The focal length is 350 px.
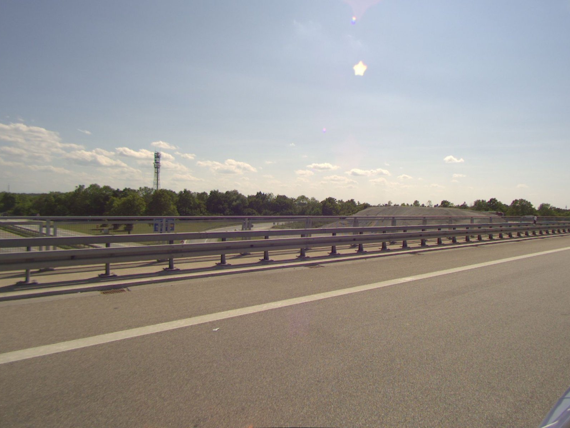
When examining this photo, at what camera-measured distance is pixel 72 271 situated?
779 centimetres

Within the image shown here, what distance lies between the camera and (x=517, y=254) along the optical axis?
12.3 m

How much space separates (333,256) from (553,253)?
8559 mm

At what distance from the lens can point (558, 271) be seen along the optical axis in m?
8.76

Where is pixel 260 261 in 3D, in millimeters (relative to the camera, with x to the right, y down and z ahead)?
(-666, 1237, 9643)

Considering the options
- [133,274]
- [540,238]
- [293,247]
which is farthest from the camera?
[540,238]

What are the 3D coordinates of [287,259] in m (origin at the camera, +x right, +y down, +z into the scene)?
(0.07, 1.26, 10.14)

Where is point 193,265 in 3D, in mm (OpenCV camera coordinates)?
(-2263, 1229, 8886)

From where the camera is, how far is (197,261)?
9365 millimetres

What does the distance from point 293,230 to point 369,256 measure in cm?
281

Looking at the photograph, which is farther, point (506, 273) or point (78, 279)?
point (506, 273)

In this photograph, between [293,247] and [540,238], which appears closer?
[293,247]

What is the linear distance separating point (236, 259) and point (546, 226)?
22.9 meters

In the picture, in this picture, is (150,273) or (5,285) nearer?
(5,285)

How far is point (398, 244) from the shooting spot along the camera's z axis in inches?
568

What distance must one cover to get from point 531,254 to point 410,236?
4153 mm

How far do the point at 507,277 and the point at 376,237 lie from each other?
15.9 ft

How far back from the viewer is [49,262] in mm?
6702

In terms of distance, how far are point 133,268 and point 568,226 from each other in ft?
99.0

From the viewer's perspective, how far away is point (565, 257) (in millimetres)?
11657

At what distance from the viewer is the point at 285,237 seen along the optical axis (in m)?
11.5

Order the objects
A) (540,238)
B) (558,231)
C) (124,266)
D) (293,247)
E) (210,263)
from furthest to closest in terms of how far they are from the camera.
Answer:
(558,231), (540,238), (293,247), (210,263), (124,266)

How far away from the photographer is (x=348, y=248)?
12.8 meters
